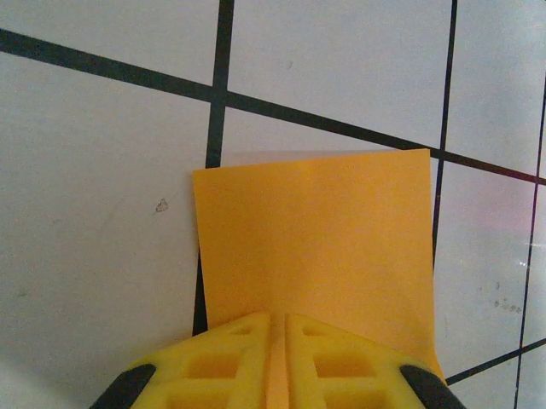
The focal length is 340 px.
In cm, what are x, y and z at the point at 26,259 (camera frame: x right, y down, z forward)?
(-4.7, 1.0, 6.4)

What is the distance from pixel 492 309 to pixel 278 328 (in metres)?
0.135

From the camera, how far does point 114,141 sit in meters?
0.071

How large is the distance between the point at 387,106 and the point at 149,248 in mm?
91

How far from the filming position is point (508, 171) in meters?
0.173

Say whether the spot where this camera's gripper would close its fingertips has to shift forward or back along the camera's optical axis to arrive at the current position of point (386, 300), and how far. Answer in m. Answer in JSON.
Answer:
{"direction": "forward", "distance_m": 0.030}

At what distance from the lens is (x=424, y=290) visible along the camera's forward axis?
0.447 feet

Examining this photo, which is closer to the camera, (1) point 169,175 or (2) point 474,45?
(1) point 169,175

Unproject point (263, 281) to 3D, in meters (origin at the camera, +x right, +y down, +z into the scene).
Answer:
(-0.002, 0.021, 0.094)

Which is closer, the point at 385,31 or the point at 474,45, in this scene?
the point at 385,31

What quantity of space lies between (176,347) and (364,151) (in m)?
0.082

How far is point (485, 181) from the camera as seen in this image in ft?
0.524

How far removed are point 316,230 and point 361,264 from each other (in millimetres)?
24

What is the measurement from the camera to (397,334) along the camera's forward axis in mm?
128

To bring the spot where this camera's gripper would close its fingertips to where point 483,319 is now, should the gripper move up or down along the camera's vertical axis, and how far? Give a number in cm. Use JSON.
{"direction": "down", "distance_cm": 2.2}

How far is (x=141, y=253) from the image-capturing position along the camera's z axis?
0.248ft

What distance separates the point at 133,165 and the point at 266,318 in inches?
1.92

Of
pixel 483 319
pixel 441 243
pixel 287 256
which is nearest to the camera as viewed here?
pixel 287 256

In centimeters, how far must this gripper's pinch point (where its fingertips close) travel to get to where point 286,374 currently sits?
1.6

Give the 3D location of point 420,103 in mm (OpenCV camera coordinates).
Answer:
(57, -39, 128)

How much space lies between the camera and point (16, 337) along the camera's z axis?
0.210 feet

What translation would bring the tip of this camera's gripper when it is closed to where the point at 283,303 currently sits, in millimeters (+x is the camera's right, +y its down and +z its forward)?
(2, -6, 5)

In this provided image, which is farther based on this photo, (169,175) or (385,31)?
(385,31)

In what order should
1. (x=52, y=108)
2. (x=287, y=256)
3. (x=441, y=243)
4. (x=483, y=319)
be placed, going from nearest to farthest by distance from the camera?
(x=52, y=108) < (x=287, y=256) < (x=441, y=243) < (x=483, y=319)

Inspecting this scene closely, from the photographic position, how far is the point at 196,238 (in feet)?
0.271

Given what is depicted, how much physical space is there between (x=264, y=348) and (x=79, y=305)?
40 mm

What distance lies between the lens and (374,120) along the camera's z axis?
0.114 m
